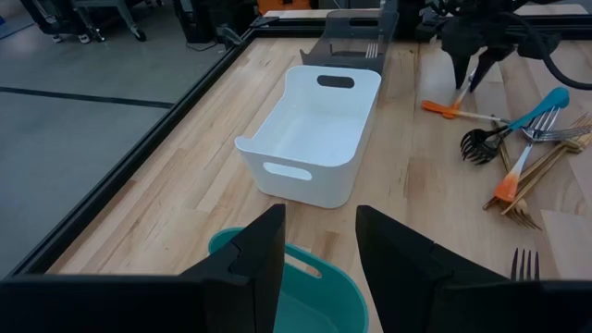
Prompt: In the left-right direction, how far is the white bin at <302, 152> from the fingers in centimetres? Tell me briefly.
Response: 0.4 centimeters to the left, roughly.

Prompt: gripper pushed 5 centimeters where it points... still short of the teal bin at <321, 304>?
Response: Yep.

Prompt: Robot self-check: advance 14 centimeters in gripper direction; still short of the white bin at <302, 152>?
Response: Yep.

